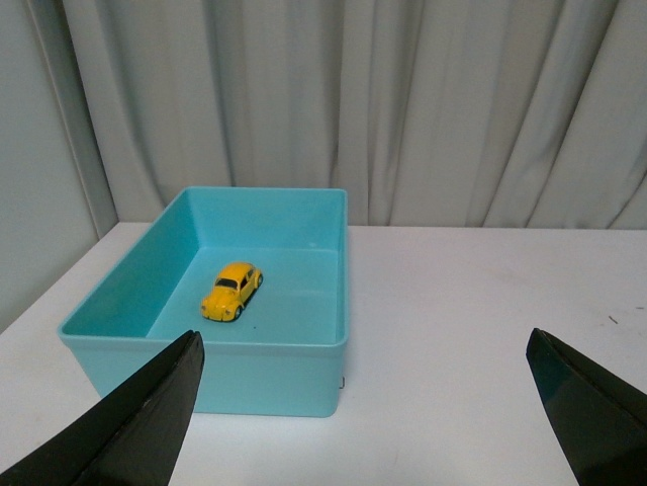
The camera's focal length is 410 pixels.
more distant: the surface at (398, 252) or the box at (254, 380): surface at (398, 252)
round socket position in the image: not in the image
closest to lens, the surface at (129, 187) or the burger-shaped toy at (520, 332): no burger-shaped toy in this image
